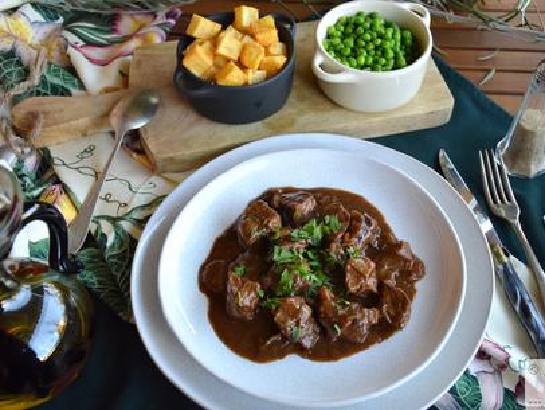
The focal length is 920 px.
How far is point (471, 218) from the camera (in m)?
0.70
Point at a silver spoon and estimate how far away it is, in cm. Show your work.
Pixel: (121, 125)
Edges: (69, 252), (146, 89)
Apparent size = √((146 - 69)² + (252 - 89)²) = 180 px
True size ≈ 14.9 cm
Depth = focal length × true size / apparent size = 920 × 14.9 / 180 = 76.2 cm
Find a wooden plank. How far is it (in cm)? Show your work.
Pixel: (295, 116)
Edges: (140, 132), (451, 105)
Apparent size = √((451 - 140)² + (132 - 105)²) = 312 px
True size ≈ 26.3 cm
Depth = focal length × true size / apparent size = 920 × 26.3 / 312 = 77.6 cm
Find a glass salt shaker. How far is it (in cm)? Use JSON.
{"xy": [533, 124], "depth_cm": 72.8}
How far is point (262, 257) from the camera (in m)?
0.67
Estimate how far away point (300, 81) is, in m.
0.81
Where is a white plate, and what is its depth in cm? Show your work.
Pixel: (293, 367)
Edges: (161, 268), (462, 287)
Apparent size = √((462 - 161)² + (287 - 268)²) = 302 px
True size ≈ 21.7 cm
Depth = focal length × true size / apparent size = 920 × 21.7 / 302 = 66.1 cm
